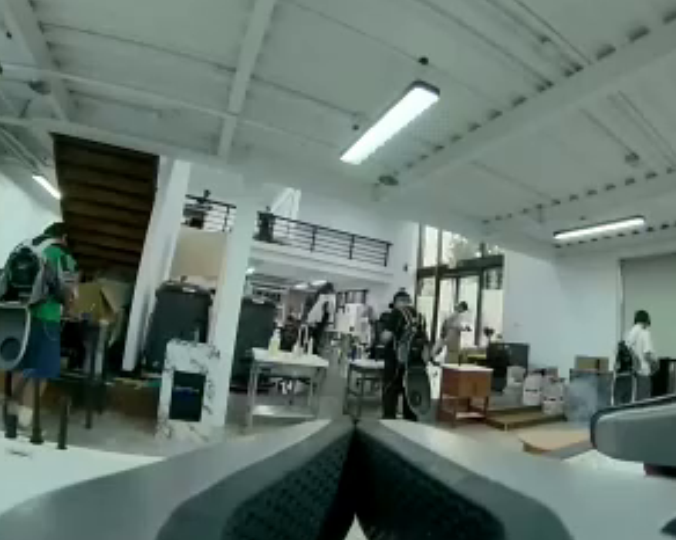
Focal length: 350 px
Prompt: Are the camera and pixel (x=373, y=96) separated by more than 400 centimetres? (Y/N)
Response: N

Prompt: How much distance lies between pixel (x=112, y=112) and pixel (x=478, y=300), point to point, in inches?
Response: 248.7 inches

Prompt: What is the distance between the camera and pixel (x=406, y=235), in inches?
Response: 264.0 inches

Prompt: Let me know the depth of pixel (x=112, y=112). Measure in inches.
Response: 119.9 inches

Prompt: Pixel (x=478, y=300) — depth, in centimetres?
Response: 628.9 centimetres

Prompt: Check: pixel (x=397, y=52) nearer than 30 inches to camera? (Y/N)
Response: N

